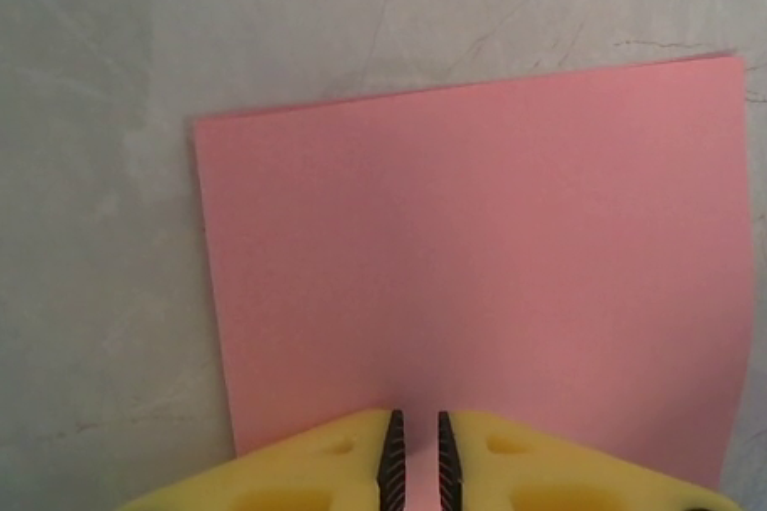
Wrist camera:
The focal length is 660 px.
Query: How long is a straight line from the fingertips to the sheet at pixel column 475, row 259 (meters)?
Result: 0.027 m
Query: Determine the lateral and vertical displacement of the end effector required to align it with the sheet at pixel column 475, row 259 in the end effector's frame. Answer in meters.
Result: right 0.008 m, then up 0.023 m
